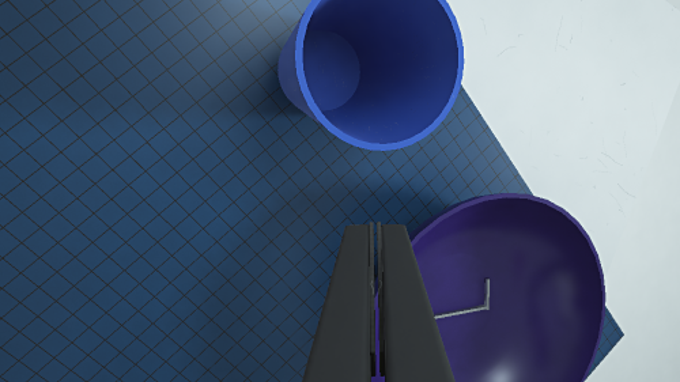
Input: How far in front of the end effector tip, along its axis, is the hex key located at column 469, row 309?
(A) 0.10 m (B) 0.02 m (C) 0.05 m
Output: (A)
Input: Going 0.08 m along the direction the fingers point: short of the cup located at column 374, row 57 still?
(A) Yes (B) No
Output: (A)
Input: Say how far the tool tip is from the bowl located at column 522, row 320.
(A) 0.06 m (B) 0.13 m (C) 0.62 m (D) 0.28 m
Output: (D)
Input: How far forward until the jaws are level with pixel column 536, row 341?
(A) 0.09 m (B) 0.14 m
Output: (A)
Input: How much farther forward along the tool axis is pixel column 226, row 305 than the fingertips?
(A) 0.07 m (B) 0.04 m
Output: (A)
